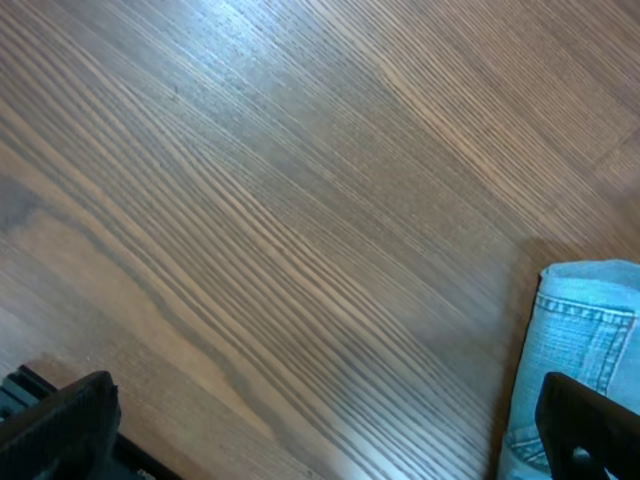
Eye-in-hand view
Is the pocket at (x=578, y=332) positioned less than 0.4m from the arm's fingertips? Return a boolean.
True
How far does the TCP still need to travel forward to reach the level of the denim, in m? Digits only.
0.166
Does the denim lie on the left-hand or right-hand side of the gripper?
right
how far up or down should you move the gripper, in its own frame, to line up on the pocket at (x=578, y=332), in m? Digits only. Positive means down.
0.114
